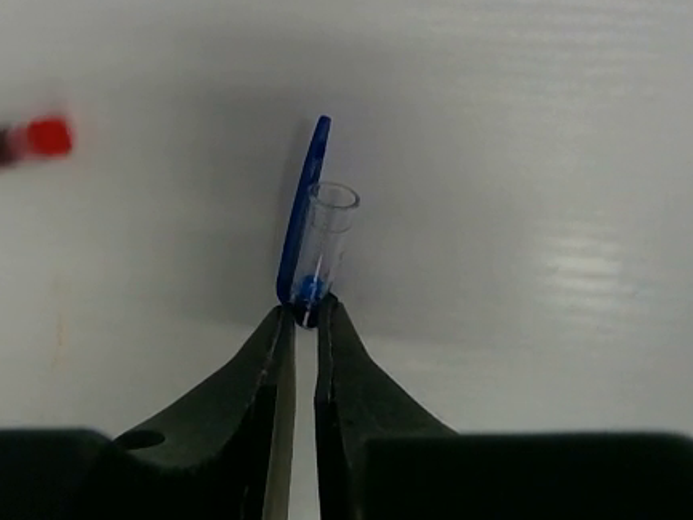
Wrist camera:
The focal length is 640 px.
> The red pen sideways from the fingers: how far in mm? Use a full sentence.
Relative to the jaws, the side-to-side position of the red pen is 59 mm left.
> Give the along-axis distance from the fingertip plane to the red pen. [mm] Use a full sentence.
The red pen lies ahead of the gripper tips, along the gripper axis, by 26 mm.
